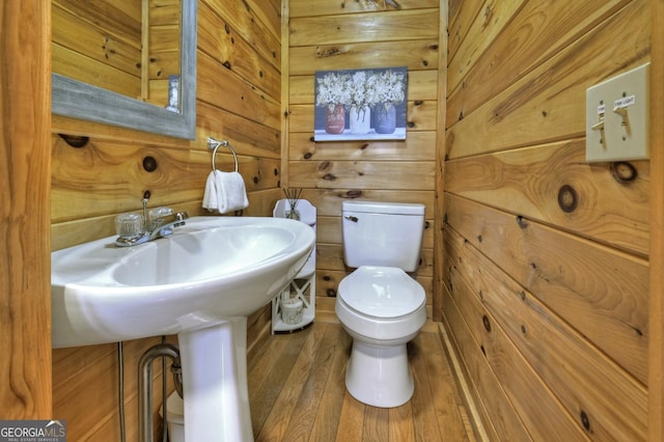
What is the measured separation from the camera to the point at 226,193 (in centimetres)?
123

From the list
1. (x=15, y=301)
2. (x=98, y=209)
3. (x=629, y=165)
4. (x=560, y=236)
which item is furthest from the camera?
(x=98, y=209)

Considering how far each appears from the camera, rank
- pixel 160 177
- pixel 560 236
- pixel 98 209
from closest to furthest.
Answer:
1. pixel 560 236
2. pixel 98 209
3. pixel 160 177

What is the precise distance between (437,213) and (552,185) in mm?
1254

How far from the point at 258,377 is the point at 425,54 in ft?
6.44

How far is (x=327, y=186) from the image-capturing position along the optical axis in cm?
204

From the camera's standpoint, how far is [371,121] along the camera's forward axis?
193 centimetres

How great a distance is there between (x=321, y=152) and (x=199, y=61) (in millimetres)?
941

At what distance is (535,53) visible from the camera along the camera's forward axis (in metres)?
0.80

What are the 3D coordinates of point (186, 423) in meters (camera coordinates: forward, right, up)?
(0.73, -0.33, -0.46)

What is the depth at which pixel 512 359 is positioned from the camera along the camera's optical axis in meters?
0.92

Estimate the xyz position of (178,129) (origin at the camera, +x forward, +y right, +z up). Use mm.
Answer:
(1072, -505, 303)

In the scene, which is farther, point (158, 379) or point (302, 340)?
point (302, 340)

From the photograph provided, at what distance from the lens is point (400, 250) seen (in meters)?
1.75

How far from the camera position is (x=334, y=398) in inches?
54.5

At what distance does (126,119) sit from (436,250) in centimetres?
169

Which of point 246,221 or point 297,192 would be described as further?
point 297,192

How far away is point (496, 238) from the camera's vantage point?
1060 mm

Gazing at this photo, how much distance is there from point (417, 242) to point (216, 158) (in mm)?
1082

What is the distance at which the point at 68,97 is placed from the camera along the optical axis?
69cm

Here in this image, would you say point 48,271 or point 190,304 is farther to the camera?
point 190,304

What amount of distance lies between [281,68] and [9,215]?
6.35 feet

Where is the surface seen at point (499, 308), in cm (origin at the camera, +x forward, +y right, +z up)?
(101, 52, -27)
